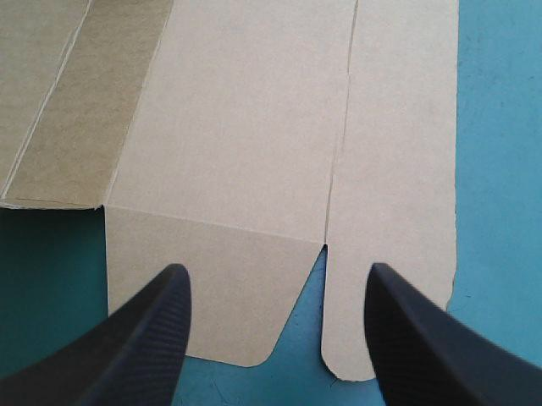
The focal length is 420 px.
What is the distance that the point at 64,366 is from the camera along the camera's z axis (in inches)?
2.79

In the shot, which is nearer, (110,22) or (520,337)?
(520,337)

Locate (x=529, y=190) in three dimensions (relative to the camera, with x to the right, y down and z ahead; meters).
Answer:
(0.217, 0.006, 0.353)

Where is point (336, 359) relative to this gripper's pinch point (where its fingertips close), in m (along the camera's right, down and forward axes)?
(0.046, 0.094, 0.180)

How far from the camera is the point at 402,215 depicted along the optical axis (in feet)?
1.135

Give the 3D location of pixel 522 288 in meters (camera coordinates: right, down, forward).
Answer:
(0.193, 0.080, 0.323)

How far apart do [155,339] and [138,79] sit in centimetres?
35.3

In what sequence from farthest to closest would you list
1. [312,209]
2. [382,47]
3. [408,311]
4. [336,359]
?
[382,47], [312,209], [336,359], [408,311]

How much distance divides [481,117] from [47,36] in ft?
1.399

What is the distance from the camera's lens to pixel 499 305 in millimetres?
318

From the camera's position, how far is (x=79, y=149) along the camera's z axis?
0.373 meters

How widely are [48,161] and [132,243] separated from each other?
0.110 metres

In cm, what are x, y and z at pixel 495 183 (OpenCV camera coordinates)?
(19.0, 0.0, 35.6)

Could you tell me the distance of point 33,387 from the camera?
0.064 m

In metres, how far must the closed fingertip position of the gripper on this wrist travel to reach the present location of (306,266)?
0.213

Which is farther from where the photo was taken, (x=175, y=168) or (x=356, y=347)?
(x=175, y=168)

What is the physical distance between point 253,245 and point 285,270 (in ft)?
0.106

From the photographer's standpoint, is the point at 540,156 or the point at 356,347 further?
the point at 540,156

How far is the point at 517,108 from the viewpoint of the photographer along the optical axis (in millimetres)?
384

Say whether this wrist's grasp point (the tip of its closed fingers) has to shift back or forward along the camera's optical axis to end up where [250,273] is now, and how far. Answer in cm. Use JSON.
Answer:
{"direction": "forward", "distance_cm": 20.6}

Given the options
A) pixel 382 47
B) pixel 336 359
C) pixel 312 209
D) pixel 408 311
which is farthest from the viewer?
pixel 382 47

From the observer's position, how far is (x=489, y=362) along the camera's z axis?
0.236 feet

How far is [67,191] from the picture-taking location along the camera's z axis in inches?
14.08

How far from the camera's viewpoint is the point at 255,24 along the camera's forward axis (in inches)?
16.89

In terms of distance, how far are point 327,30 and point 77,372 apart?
16.16 inches

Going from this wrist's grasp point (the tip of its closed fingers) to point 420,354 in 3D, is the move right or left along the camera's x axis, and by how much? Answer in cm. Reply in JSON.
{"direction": "right", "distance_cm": 2.8}

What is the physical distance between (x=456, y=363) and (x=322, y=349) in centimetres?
25.0
